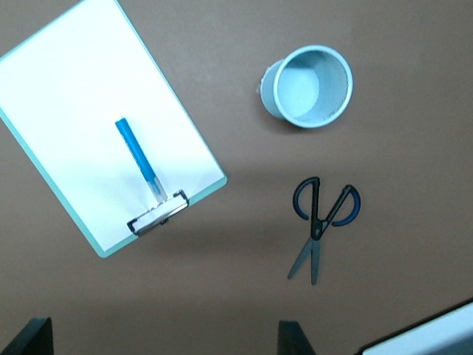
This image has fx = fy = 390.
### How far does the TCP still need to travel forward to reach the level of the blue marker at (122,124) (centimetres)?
approximately 37.3 centimetres

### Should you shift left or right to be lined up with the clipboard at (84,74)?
left

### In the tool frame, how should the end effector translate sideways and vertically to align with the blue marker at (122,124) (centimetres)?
left 8.3 centimetres and up 10.7 centimetres

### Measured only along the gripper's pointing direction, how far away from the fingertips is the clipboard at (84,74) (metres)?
approximately 0.383 metres

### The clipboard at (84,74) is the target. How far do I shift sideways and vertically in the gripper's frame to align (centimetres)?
left 13.4 centimetres and up 17.6 centimetres

